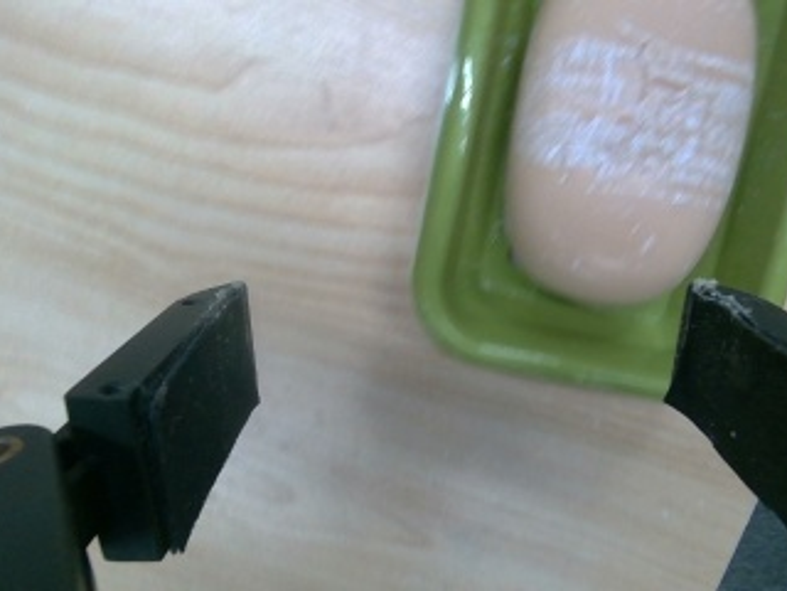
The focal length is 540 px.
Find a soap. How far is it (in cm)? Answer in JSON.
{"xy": [635, 87], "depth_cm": 12.5}
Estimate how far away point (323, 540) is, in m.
0.18
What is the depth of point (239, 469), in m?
0.18
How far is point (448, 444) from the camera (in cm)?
17.6
